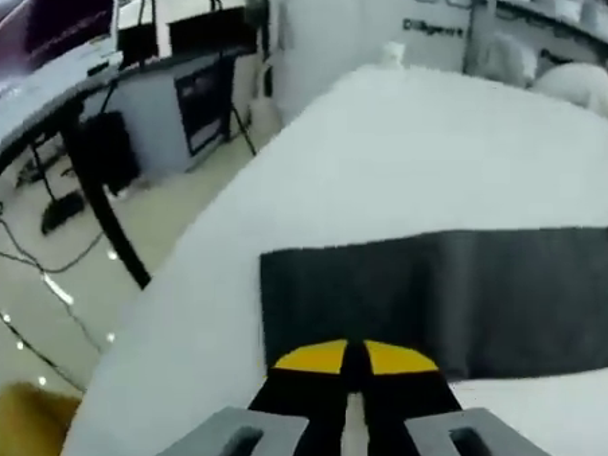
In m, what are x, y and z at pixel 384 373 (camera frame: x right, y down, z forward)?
(0.025, 0.048, 0.083)

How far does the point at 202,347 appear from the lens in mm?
183

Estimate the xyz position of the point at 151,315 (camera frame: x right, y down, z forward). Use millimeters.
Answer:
(-125, 69, 199)

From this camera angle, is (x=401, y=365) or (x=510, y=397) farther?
(x=510, y=397)

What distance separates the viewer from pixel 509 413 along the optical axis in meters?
0.129

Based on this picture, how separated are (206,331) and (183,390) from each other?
49 mm

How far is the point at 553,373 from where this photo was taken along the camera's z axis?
0.445 ft

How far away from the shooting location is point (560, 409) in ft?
0.382

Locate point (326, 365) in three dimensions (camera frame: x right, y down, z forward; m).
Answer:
(0.006, 0.048, 0.092)

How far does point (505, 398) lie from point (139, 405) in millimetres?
254

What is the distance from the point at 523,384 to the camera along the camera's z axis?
0.465ft

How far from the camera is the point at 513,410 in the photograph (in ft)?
0.424

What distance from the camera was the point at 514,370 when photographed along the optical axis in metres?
0.145

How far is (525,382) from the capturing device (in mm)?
142

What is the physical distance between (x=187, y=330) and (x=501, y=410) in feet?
0.760

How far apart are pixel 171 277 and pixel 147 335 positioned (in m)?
0.057

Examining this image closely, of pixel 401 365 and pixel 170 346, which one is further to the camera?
pixel 170 346

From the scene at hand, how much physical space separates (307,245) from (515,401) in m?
0.215

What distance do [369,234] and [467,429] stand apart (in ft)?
0.718

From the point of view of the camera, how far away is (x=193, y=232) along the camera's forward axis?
0.266 m
